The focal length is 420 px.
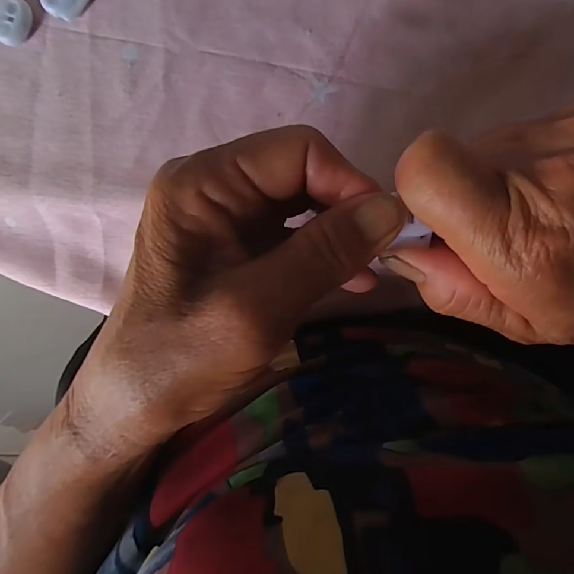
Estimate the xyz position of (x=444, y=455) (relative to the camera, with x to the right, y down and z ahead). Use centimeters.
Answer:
(6.3, 6.7, 17.0)

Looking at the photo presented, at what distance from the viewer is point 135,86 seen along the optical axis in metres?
0.210

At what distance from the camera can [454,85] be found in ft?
0.671

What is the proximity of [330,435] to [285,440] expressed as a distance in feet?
0.068

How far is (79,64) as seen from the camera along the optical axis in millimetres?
209

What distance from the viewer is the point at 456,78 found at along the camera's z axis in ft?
0.669

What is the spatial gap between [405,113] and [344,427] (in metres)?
0.157

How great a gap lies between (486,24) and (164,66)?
0.546 ft

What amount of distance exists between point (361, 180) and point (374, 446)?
11.2 cm

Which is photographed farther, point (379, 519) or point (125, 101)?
point (125, 101)

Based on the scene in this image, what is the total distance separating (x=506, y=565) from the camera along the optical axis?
135 mm

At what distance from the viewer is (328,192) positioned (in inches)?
5.48

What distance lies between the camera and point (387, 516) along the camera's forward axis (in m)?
0.146

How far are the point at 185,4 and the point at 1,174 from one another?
12.5 cm

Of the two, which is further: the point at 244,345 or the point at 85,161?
the point at 85,161

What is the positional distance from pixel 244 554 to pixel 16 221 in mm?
202

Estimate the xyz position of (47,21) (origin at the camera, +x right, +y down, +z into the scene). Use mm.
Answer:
(-118, -131, 206)

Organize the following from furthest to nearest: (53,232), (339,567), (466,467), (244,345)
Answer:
(53,232) > (466,467) > (339,567) > (244,345)

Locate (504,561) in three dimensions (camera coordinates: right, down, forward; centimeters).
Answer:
(6.9, 8.6, 13.6)

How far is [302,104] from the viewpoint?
0.687 feet

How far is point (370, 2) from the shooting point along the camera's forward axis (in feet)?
0.657

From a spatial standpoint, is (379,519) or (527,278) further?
(379,519)

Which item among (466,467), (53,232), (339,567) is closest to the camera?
(339,567)
